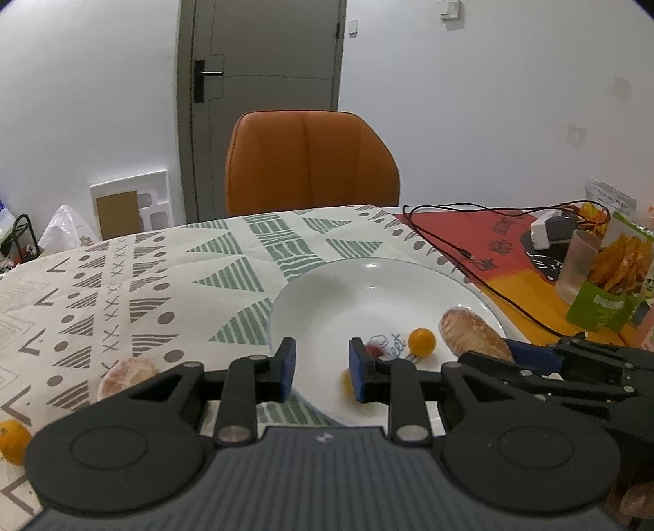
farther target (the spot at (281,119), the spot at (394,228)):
The spot at (281,119).
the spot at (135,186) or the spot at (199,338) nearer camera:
The spot at (199,338).
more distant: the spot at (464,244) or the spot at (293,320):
The spot at (464,244).
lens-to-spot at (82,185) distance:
1203 mm.
